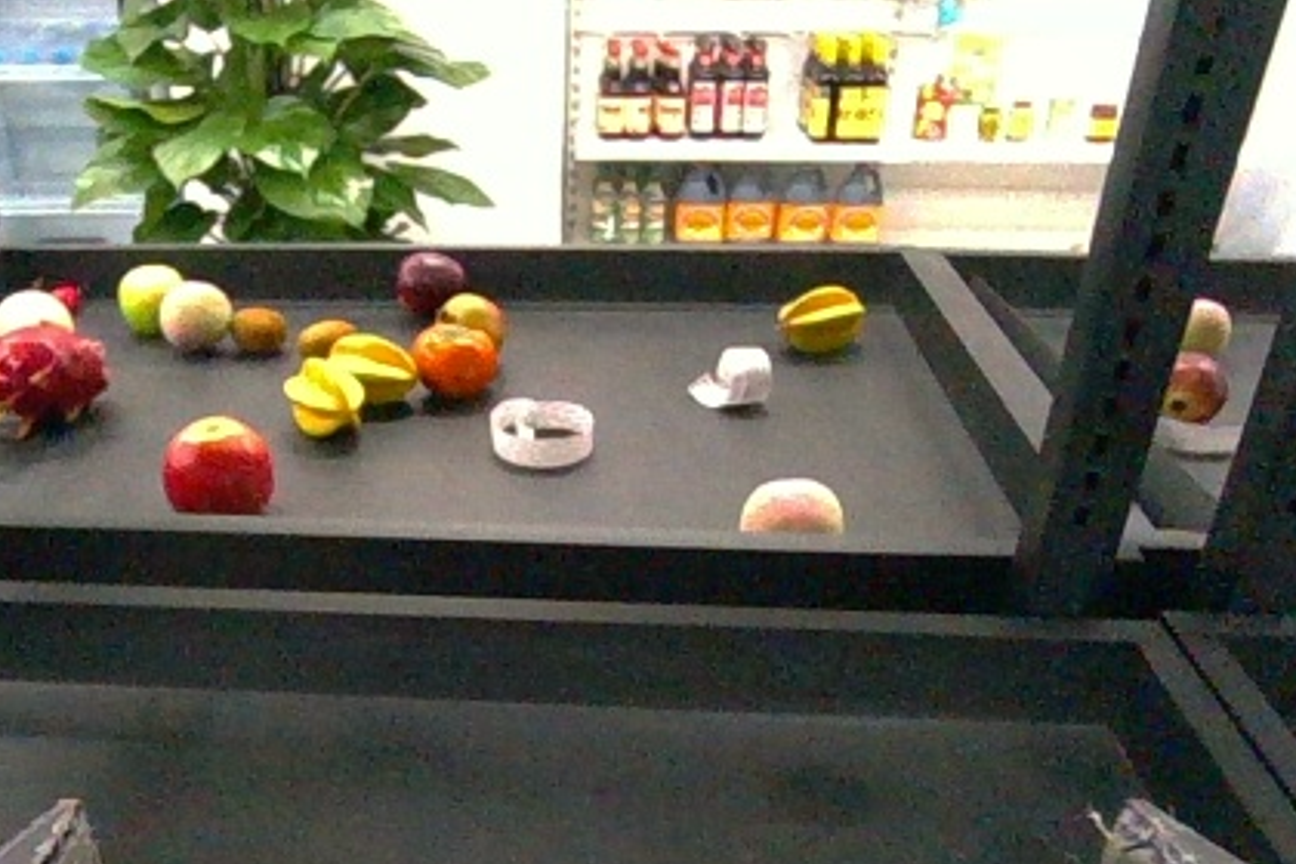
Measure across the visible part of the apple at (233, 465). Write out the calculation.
Actual span ≈ 9.2 cm
Edge pixels: (165, 465), (273, 465)
Span in pixels = 273 - 165 = 108 px
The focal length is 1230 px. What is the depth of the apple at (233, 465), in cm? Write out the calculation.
Depth = focal length * actual span / span in pixels = 1230 * 9.2 / 108 = 104.8 cm
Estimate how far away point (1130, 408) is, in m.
0.73
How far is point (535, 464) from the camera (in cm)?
116.0
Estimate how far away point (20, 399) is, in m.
1.23
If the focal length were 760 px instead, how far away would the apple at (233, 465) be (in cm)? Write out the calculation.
Depth = focal length * actual span / span in pixels = 760 * 9.2 / 108 = 64.7 cm
